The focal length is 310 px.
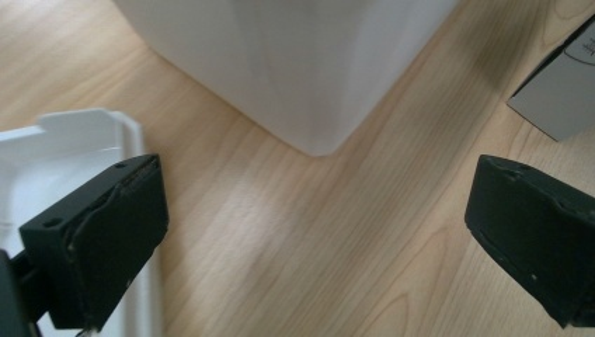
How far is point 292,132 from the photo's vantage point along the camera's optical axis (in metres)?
0.15

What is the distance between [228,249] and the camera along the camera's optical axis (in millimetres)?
158

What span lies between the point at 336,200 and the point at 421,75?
9.7cm

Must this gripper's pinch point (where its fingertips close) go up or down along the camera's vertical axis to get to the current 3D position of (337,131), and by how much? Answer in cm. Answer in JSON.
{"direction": "up", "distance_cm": 2.5}

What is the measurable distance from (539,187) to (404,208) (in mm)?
98

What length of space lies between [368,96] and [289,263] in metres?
0.09

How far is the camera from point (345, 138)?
6.71 inches

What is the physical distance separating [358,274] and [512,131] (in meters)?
0.12

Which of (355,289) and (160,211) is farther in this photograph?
(355,289)

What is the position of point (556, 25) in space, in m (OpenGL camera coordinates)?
(0.169, 0.093, -0.198)

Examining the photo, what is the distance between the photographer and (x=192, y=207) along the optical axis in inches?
6.55

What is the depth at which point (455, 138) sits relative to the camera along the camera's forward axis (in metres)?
0.17

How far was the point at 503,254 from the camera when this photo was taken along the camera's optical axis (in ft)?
0.24

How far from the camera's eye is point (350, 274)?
15.1 cm

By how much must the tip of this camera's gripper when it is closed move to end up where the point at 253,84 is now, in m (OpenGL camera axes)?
(-0.029, 0.045, -0.021)

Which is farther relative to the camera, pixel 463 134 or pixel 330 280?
pixel 463 134

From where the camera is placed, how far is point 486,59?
0.19 meters

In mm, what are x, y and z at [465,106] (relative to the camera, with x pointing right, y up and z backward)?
(100, 37, -180)

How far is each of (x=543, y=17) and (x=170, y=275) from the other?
0.917ft

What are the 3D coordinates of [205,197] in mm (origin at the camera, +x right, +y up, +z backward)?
(-51, -16, -168)

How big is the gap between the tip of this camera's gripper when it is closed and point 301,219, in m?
0.05

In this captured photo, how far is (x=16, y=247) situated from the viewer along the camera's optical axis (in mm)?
161

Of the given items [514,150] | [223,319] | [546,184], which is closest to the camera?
[546,184]

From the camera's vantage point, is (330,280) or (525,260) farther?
(330,280)

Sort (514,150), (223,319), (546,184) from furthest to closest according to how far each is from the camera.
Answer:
(514,150) > (223,319) > (546,184)

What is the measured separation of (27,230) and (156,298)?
0.12 metres

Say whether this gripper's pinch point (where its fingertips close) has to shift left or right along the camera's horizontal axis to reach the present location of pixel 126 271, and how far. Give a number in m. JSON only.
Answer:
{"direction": "left", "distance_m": 0.048}
